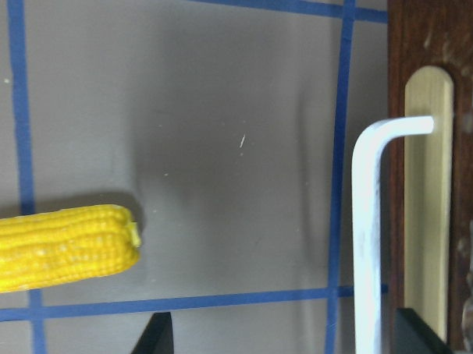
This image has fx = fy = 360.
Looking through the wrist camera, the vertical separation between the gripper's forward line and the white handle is 78 mm up.
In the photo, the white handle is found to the right of the gripper.
